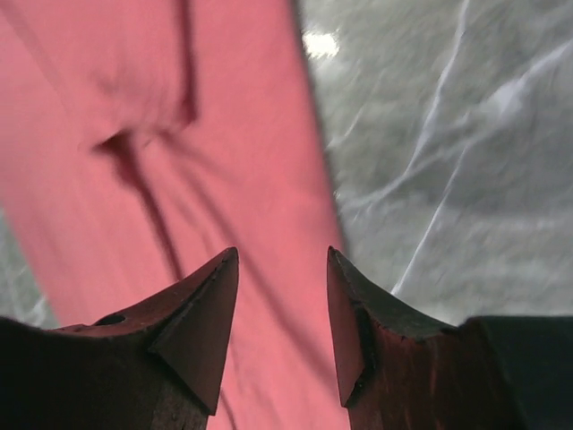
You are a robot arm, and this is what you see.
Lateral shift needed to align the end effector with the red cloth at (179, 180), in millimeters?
Left: 63 mm.
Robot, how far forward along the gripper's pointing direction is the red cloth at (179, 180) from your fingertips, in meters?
0.067 m.
